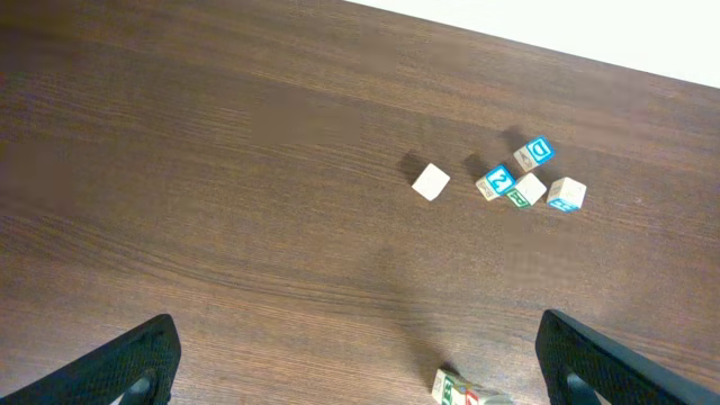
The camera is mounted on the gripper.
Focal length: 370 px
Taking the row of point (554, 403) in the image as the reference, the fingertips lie above it.
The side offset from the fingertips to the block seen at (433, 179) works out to 0.088 m right.
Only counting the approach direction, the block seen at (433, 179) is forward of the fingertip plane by 0.340 m.
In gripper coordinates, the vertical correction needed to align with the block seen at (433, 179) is 0.096 m down.
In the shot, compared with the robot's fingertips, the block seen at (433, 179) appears higher.
